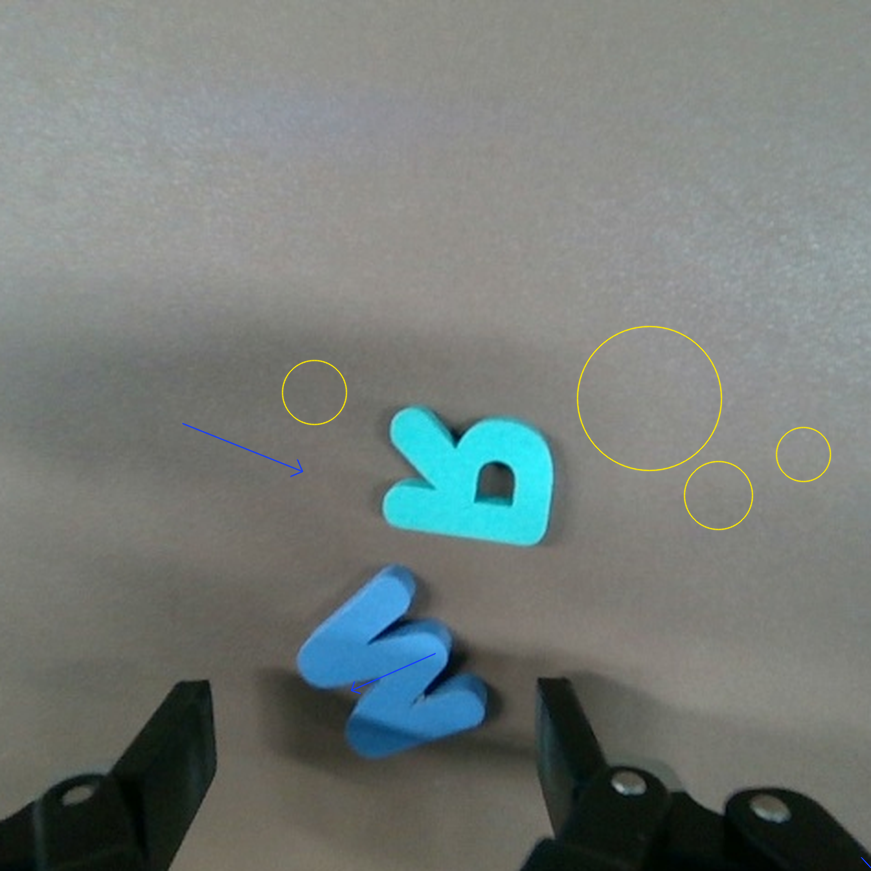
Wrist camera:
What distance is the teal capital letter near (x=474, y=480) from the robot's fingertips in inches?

2.3

